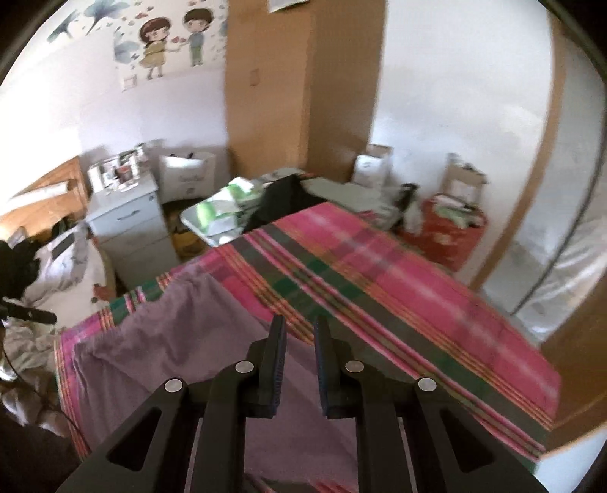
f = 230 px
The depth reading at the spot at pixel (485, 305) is 0.363 meters.
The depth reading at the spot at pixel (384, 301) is 0.371 meters.
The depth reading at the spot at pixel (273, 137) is 1.109 meters.
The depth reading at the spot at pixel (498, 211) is 0.859 meters.
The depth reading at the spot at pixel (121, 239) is 0.921 meters.
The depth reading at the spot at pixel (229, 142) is 1.491 meters.
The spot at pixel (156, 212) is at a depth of 1.003 meters.
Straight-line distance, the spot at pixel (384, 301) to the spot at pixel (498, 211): 1.036 meters.
